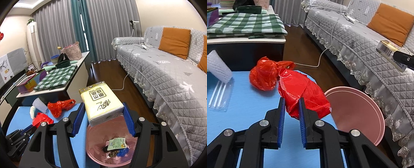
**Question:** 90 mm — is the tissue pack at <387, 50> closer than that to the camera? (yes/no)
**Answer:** no

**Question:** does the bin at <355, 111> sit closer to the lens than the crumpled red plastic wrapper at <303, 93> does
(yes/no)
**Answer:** no

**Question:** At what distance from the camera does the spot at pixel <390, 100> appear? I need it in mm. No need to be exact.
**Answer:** Roughly 507 mm.

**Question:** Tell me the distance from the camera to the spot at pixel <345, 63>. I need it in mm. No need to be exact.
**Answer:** 824 mm from the camera.

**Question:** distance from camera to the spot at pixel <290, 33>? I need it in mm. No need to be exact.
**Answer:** Close to 1596 mm.

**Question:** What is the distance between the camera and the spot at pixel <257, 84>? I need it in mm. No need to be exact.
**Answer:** I'd say 255 mm.

